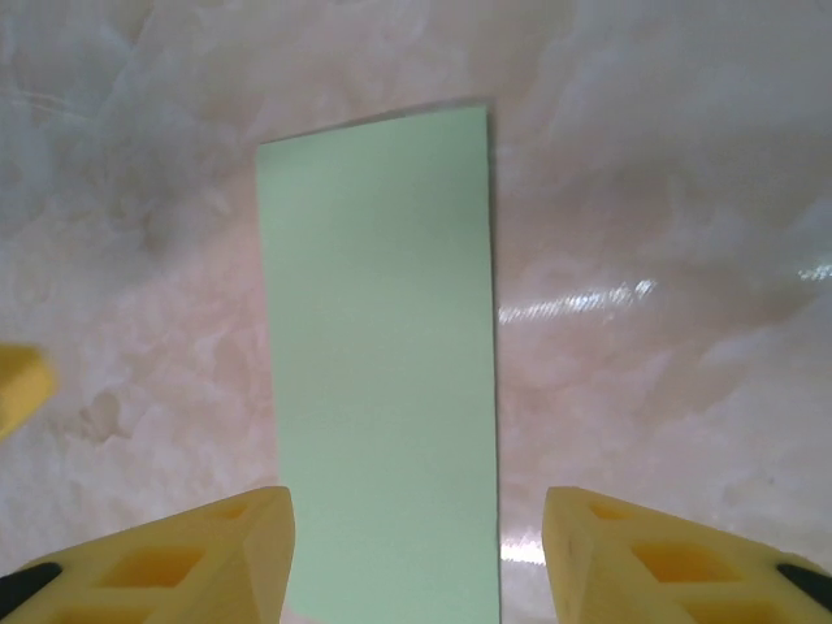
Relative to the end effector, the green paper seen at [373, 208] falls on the left.
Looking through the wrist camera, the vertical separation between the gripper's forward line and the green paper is 1.2 inches up.
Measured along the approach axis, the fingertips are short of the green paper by 4.1 inches.
